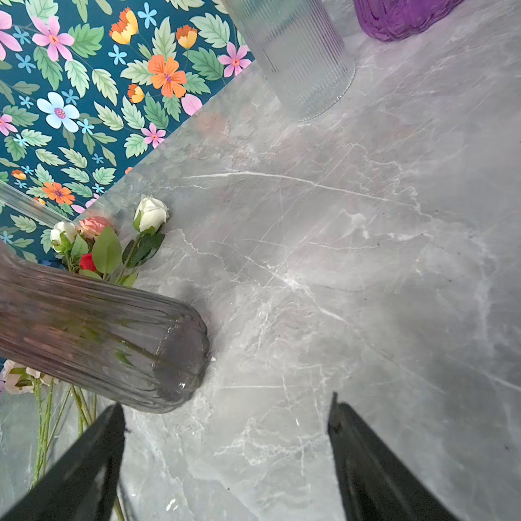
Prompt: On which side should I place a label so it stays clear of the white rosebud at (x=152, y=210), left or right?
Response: right

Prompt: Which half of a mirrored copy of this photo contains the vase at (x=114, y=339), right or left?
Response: right

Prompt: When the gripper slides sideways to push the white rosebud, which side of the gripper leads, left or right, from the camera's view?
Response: left

